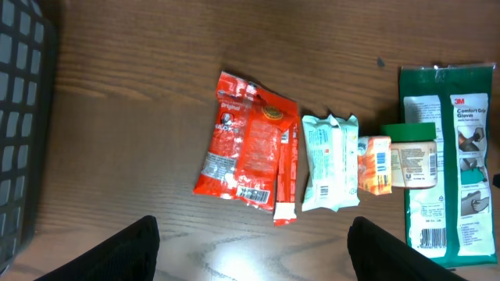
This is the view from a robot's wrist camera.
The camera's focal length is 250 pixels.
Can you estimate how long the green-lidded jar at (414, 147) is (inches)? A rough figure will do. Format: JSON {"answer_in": 3}
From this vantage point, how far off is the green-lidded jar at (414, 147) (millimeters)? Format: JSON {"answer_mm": 317}
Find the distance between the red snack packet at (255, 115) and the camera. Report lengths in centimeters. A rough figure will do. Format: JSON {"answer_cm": 32}
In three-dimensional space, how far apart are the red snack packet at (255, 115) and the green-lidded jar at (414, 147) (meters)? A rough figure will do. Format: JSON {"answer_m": 0.20}
